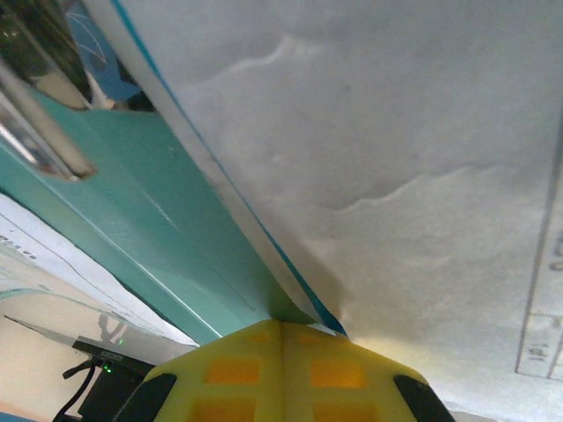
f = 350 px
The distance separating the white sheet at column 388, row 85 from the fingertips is 7.8 centimetres.
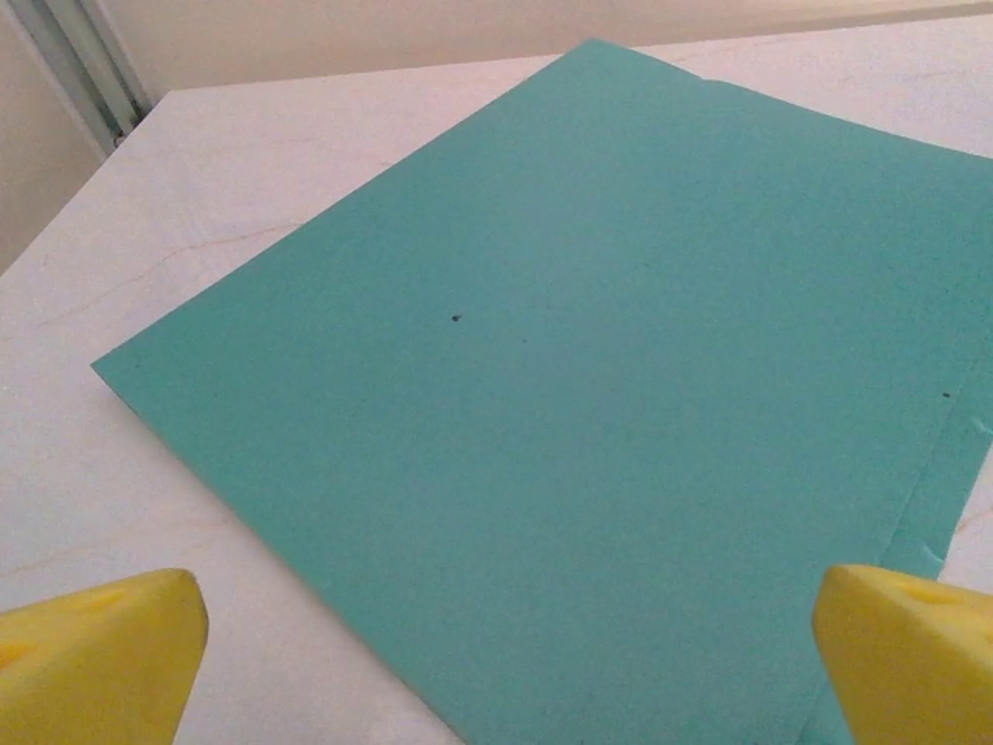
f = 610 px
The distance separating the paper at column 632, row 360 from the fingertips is 13.1 centimetres.
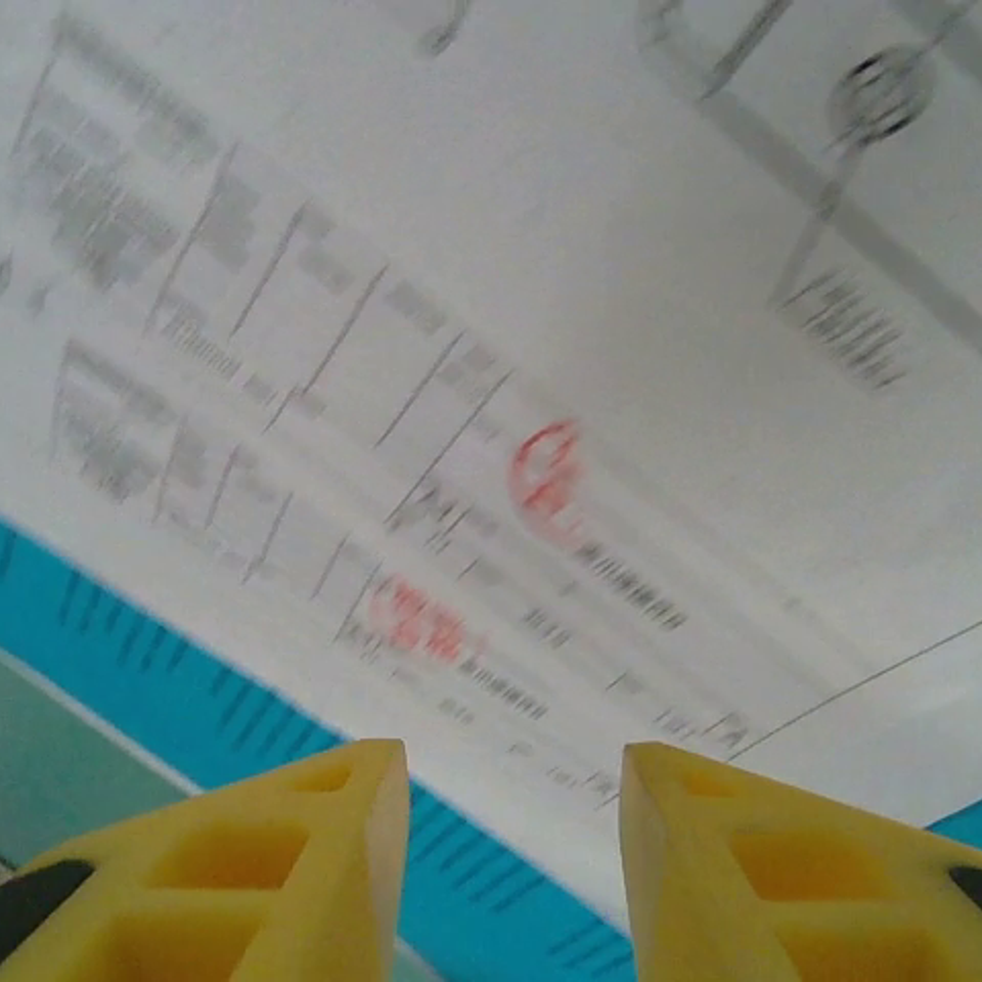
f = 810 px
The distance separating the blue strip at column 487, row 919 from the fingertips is 15.2 centimetres.
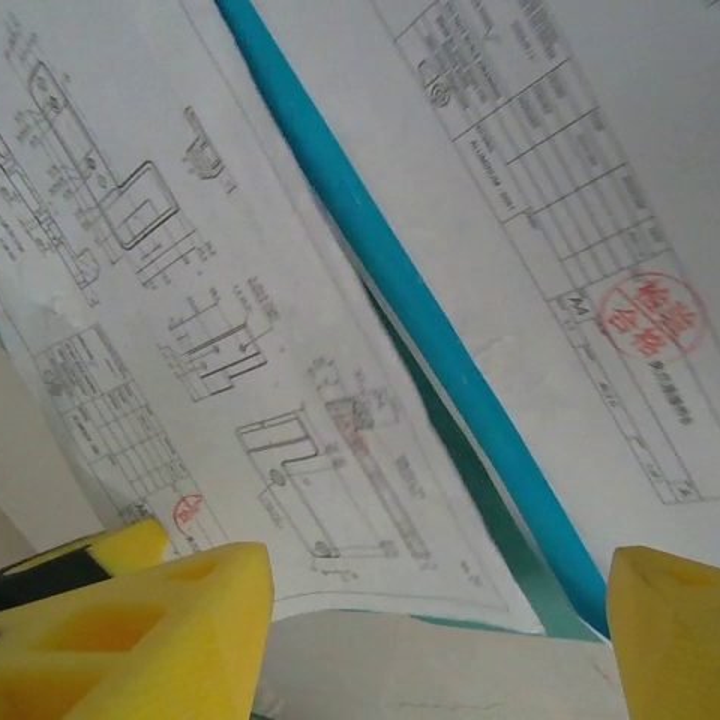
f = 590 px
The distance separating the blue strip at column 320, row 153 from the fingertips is 13.0 centimetres.
